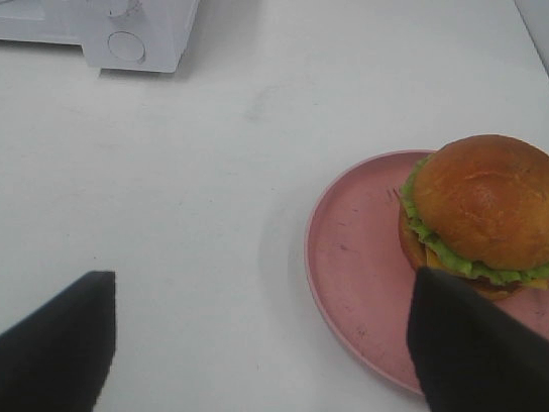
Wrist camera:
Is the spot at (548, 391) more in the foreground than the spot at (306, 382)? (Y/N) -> Y
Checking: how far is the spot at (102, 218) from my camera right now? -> 42.2 cm
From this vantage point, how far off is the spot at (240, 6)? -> 61.0 cm
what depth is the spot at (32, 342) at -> 8.4 cm
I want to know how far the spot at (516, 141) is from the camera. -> 31.8 cm
